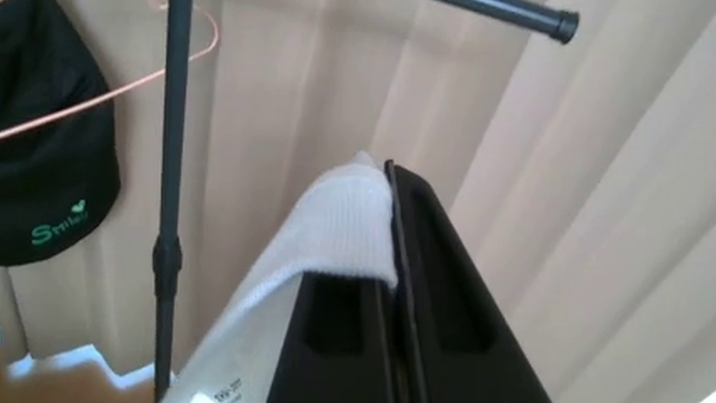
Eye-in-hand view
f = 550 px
<question>How far would I have to move to get from pixel (25,209) to pixel (84,326) in a straight line? Answer in cm. A rough figure will do. Number only.</question>
<answer>64</answer>
<question>Who's farther from the camera here, pixel (34,259) or pixel (37,274)?</question>
<answer>pixel (37,274)</answer>
<question>how about pixel (84,326), is it farther than 200 cm from the camera
(yes/no)</question>
<answer>no</answer>
<question>How distant is pixel (34,259) from pixel (37,274)? Answer in cm. A rough figure will do. Number only.</question>
<answer>34</answer>
<question>Find the distance between pixel (458,121) and the camera. Answer in cm. A rough figure will do. Number only.</question>
<answer>76</answer>
<question>From where this photo was taken, how far away is pixel (470,54)? Answer in cm. A rough figure will do. Number only.</question>
<answer>70</answer>
<question>What's the camera's distance to pixel (547,138)? Answer in cm. A rough figure will do. Number only.</question>
<answer>76</answer>
<question>What's the depth to pixel (25,209)? Answer in cm. A rough figure will do. Number only.</question>
<answer>72</answer>
